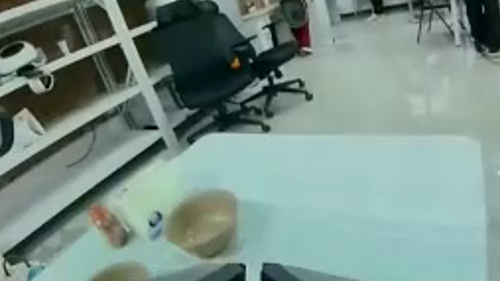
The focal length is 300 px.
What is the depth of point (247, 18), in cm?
359.8
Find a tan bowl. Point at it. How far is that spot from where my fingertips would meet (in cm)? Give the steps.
Where the fingertips would meet: at (234, 260), depth ≈ 10.7 cm
Tan bowl: at (199, 224), depth ≈ 45.5 cm
Ahead = object depth - fingertip depth = 45.5 - 10.7 = 34.8 cm
Right of the fingertips ≈ -7.9 cm
Down from the fingertips ≈ 11.4 cm
Distance = sqrt(ahead^2 + right^2 + down^2) = sqrt(34.8^2 + (-7.9)^2 + 11.4^2) = 37.5 cm
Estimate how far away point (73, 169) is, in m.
2.24
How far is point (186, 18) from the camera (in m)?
2.34
